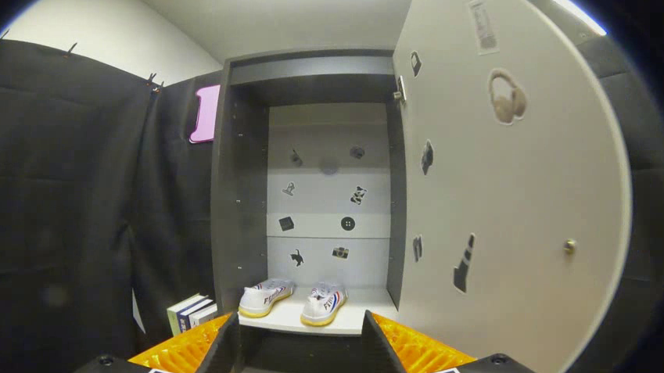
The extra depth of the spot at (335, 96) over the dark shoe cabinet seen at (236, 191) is 6 inches.
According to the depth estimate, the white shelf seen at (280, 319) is 17 inches from the camera.
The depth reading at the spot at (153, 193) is 36 inches.
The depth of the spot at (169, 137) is 40 inches.
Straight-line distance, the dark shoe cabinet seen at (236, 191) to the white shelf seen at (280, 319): 13 inches.
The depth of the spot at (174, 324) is 19 inches.
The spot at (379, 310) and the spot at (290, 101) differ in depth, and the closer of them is the spot at (379, 310).
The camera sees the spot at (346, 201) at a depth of 28 inches.
